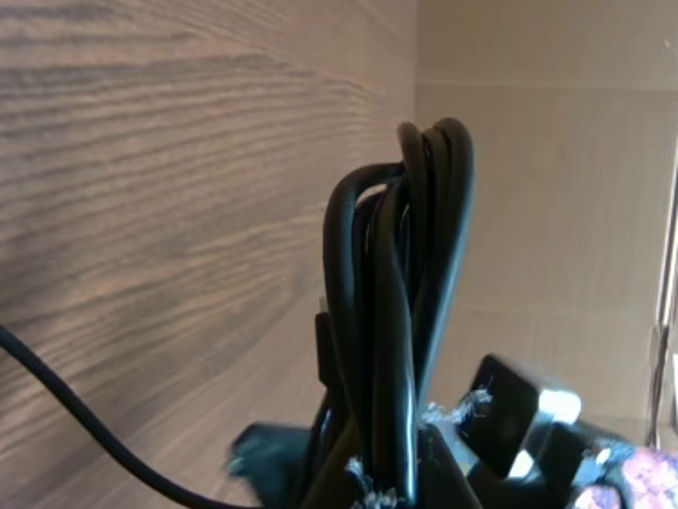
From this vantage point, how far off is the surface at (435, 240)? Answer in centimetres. Approximately 8.9 cm.
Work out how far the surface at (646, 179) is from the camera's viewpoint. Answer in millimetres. Approximately 887 mm.
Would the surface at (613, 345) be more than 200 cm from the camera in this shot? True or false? False.
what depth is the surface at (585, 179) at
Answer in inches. Approximately 35.9 in.
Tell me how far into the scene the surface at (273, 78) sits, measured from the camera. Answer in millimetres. Approximately 435 mm.
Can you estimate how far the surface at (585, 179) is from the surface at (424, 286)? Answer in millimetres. Approximately 921 mm.
